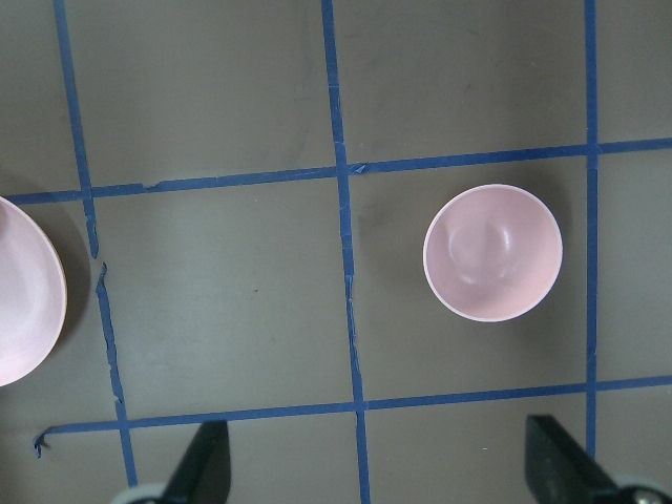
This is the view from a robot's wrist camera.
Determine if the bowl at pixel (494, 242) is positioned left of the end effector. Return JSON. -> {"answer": false}
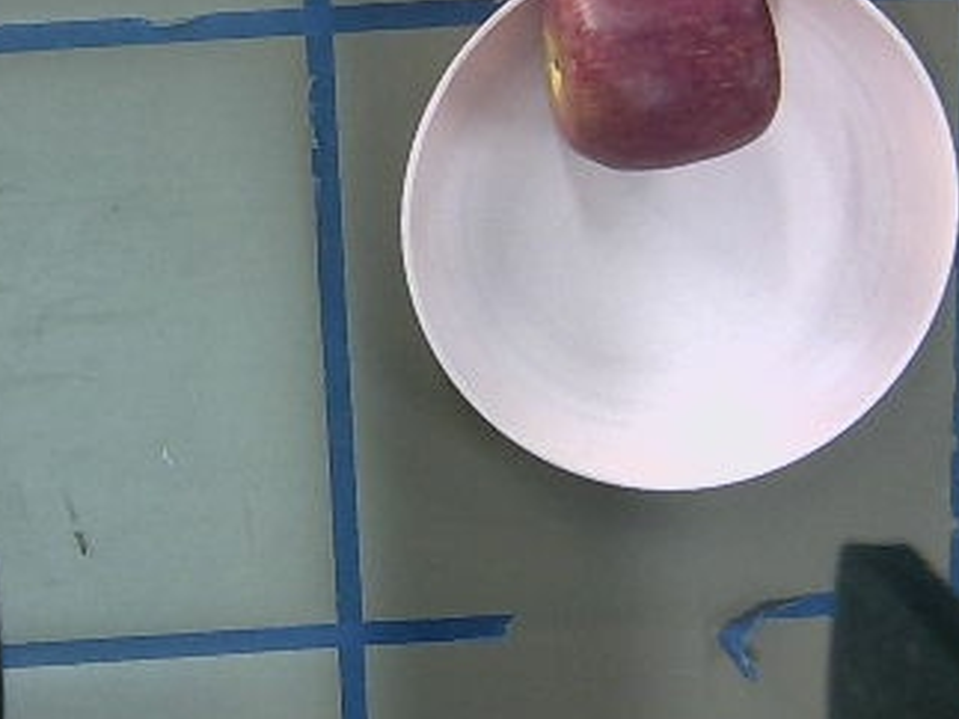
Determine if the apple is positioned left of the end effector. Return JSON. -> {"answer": false}
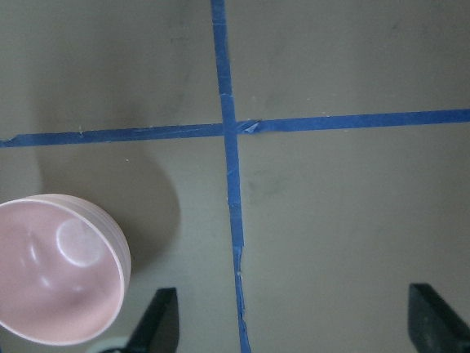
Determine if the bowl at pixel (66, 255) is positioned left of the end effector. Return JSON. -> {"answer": true}
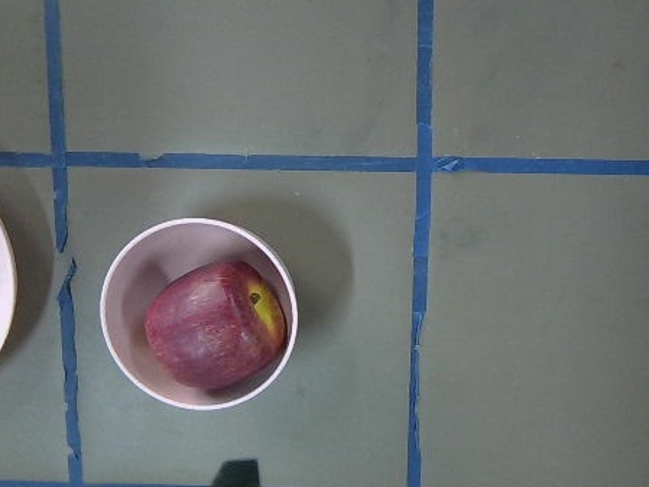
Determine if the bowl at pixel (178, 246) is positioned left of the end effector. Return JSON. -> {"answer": true}
